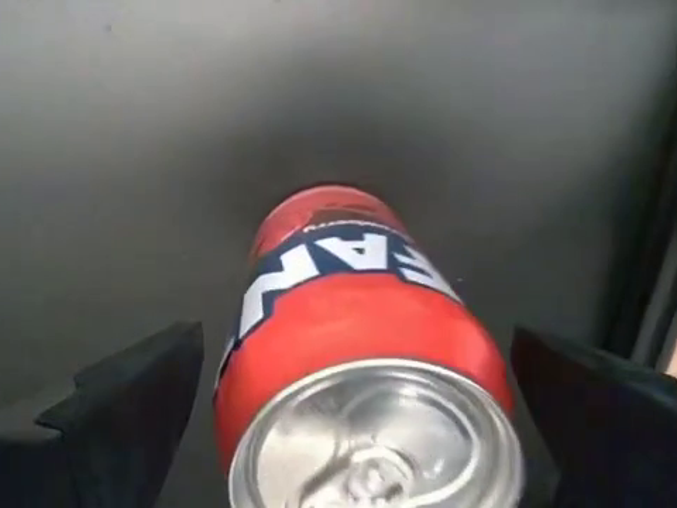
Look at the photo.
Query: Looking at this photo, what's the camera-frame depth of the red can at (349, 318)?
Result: approx. 89 mm
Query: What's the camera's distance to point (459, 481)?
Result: approx. 94 mm
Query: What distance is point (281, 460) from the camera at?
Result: approx. 88 mm
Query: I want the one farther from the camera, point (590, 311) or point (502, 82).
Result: point (590, 311)
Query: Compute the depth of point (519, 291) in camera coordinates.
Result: approx. 218 mm
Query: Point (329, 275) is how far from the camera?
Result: approx. 101 mm
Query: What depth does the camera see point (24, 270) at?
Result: approx. 193 mm
